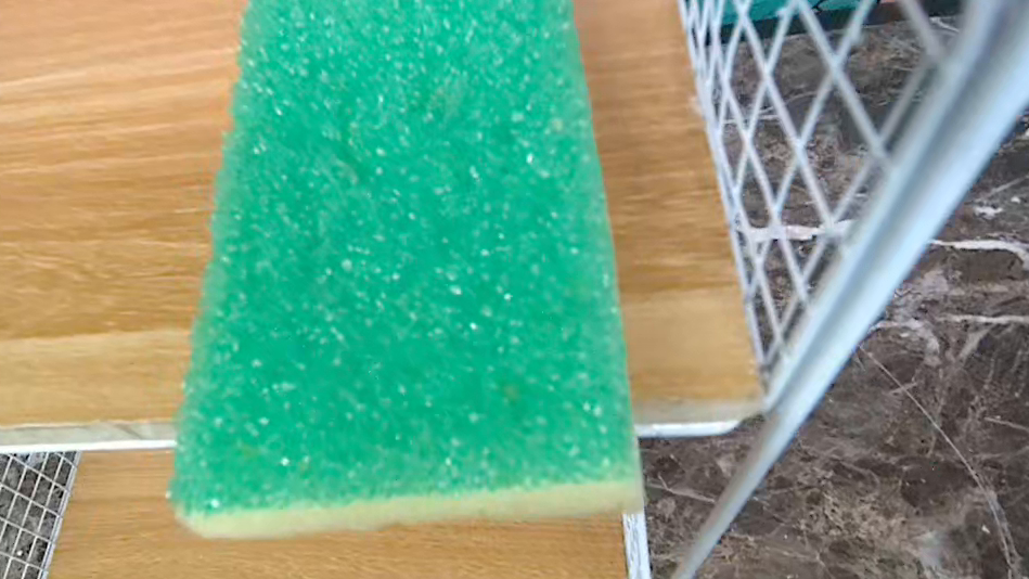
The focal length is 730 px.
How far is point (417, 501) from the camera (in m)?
0.099
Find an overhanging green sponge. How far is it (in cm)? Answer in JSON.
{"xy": [408, 227], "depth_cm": 12.2}
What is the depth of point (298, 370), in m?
0.112
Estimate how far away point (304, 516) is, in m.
0.101
